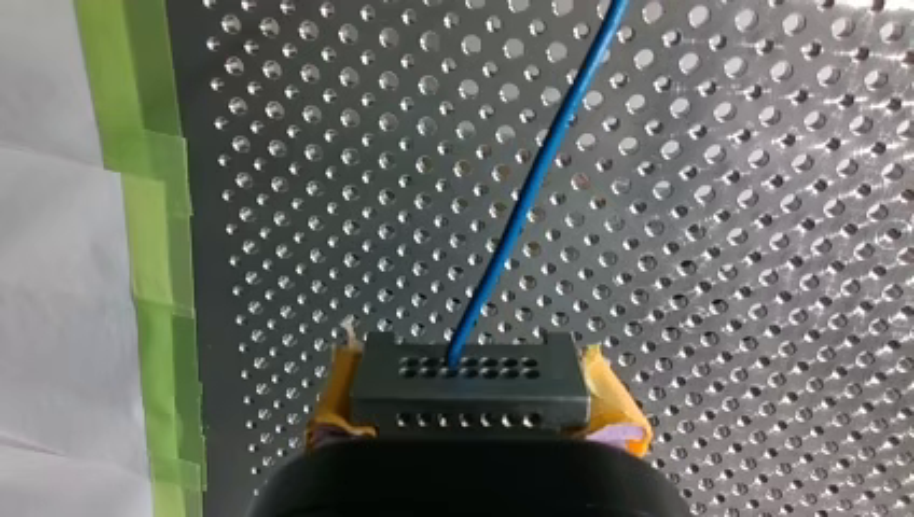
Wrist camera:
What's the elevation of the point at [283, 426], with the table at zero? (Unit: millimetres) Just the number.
0
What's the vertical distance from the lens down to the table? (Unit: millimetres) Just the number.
321
